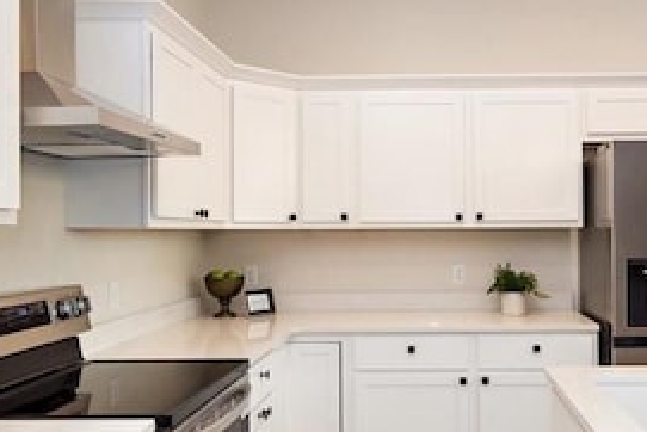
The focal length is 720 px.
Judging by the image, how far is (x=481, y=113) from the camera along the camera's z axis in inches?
151

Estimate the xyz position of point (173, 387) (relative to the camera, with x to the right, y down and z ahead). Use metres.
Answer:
(-0.44, 0.52, 2.24)

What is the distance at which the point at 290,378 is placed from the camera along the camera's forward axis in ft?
11.9

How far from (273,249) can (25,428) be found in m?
2.57

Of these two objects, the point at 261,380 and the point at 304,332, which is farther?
the point at 304,332

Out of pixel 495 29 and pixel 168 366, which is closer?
pixel 168 366

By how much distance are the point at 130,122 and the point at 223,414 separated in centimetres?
95

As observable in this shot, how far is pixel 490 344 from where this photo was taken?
354cm

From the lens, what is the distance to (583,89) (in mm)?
3728

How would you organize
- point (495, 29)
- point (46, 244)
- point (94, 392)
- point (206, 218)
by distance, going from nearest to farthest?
point (94, 392), point (46, 244), point (206, 218), point (495, 29)

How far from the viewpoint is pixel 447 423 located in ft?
11.7

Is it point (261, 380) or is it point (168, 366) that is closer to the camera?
point (168, 366)

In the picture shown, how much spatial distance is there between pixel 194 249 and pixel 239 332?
0.82 metres

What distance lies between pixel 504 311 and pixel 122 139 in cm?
239

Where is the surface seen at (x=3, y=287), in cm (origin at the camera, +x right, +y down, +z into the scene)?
(-97, 22, 239)

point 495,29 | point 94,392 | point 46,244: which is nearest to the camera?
point 94,392

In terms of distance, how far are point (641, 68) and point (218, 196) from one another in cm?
256

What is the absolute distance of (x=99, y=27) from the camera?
9.21ft

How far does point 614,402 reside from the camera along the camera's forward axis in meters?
1.89

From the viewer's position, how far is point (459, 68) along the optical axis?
13.8ft

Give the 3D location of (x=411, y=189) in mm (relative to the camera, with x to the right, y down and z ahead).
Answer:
(500, -143, 3899)

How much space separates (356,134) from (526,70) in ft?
3.68

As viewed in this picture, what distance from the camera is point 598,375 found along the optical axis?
2.13 m
